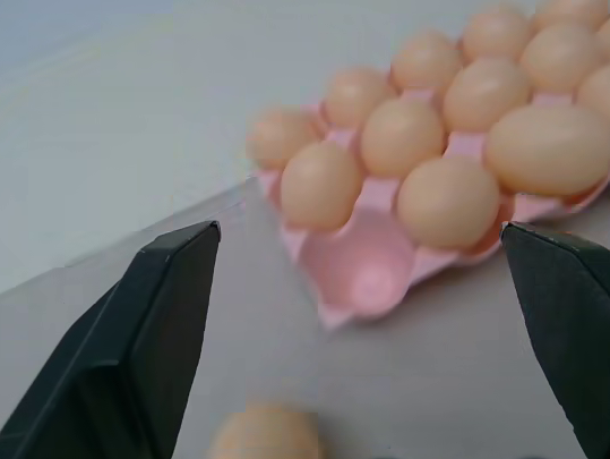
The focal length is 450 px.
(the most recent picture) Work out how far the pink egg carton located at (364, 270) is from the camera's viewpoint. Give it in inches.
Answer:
7.9 in
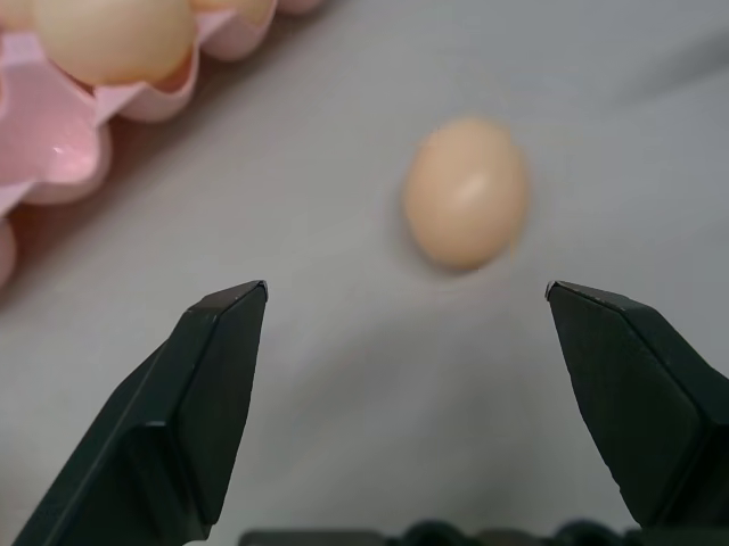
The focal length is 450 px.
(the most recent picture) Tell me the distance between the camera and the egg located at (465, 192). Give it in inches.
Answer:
5.3 in
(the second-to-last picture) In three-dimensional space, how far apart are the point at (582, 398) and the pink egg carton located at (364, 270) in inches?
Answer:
5.1 in
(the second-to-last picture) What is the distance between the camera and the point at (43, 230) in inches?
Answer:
11.6 in
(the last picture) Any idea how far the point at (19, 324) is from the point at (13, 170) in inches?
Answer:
2.1 in
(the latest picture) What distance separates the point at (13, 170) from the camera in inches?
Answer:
6.0 in
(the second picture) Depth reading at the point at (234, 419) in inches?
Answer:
3.1 in
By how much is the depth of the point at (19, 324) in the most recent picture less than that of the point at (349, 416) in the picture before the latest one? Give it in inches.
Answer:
1.0 in
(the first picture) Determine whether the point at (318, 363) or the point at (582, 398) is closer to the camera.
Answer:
the point at (582, 398)
